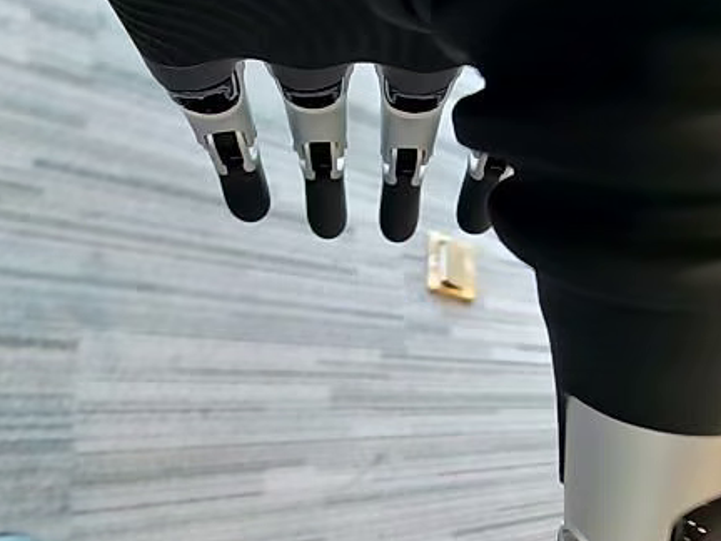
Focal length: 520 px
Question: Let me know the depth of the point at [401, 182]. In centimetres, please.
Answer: Maybe 18 centimetres.

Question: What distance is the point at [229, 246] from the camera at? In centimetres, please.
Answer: Maybe 73 centimetres.

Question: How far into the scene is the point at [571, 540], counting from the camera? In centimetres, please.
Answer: 8 centimetres.

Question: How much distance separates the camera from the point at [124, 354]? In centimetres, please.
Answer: I'd say 62 centimetres.

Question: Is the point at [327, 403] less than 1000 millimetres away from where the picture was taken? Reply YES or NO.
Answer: YES

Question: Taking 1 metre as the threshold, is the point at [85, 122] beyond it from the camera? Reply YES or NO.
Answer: NO

